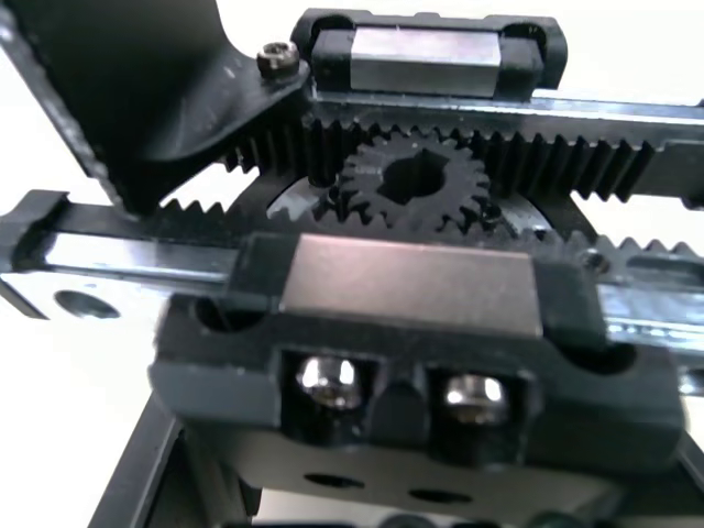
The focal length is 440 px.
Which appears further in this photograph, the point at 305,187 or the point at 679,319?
the point at 305,187

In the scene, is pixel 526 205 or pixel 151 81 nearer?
pixel 151 81

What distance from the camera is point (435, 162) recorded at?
2.74 inches

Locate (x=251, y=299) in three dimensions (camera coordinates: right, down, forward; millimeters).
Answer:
(-12, 4, 51)

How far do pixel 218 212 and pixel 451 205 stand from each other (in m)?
0.03

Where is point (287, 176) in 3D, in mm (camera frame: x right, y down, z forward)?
(-12, -16, 81)

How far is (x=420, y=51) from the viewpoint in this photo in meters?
0.06

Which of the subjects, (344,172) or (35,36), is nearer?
(35,36)

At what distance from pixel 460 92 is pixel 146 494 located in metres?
0.08

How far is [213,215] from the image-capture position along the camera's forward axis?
62 mm

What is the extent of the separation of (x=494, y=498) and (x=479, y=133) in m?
0.06

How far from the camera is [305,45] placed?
0.254ft

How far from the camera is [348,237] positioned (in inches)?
2.39

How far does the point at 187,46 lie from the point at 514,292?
2.20 inches

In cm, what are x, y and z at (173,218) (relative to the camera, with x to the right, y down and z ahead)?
(-2.6, -0.6, 6.2)

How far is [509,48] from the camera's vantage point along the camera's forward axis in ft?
0.23

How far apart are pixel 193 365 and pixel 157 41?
1.66 inches

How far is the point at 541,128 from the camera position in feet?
0.24

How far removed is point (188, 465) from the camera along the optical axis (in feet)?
0.21

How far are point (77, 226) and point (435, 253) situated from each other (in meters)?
0.05

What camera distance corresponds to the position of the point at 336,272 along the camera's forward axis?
52mm
